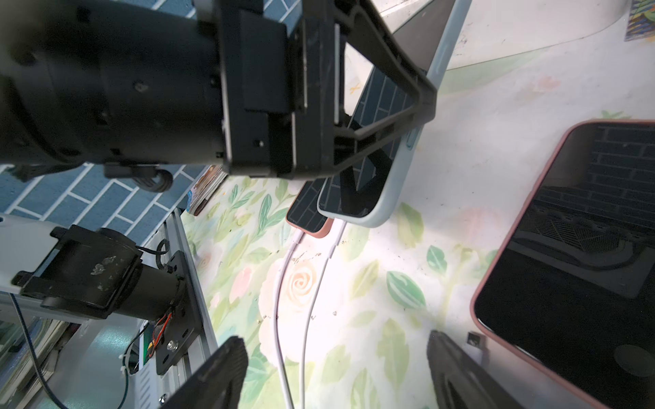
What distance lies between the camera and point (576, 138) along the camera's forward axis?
15.5 centimetres

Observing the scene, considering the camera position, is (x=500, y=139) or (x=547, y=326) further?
(x=500, y=139)

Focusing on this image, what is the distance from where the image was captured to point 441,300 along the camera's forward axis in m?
0.158

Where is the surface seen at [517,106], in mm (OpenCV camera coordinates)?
(161, -85, 198)

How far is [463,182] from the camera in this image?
19.1cm

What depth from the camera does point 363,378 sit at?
0.161 m

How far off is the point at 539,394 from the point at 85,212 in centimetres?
73.2

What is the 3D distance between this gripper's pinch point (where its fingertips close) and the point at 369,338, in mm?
90

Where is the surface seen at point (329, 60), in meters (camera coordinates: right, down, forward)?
(0.000, -0.042, 0.069)

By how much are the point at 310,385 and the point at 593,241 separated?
20.1 centimetres

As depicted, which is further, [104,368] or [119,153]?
[104,368]

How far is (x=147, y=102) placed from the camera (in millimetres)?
75

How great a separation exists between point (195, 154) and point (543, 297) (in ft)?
0.607

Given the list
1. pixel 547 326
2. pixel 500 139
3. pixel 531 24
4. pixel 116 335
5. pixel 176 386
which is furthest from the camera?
pixel 116 335

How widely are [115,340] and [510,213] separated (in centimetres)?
59.8

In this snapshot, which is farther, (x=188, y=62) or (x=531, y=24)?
(x=531, y=24)

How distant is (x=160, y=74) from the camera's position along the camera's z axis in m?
0.074

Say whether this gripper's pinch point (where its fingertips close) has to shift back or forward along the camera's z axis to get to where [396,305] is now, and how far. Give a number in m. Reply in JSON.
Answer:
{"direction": "forward", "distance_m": 0.078}

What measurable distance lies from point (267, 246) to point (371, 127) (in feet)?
0.775

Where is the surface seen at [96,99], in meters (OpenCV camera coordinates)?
(-0.072, -0.032, 0.071)

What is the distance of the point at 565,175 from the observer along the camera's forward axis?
148 mm

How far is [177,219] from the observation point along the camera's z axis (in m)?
0.534

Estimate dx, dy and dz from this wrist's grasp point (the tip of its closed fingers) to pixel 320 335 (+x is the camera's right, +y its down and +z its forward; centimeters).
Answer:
(-0.9, 4.7, 10.0)

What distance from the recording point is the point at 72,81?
6.7 centimetres

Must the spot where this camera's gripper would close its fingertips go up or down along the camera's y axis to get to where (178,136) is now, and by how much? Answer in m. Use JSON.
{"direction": "up", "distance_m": 0.077}

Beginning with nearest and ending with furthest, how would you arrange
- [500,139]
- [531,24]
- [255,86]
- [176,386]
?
[255,86]
[500,139]
[531,24]
[176,386]

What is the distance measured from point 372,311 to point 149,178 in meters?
0.162
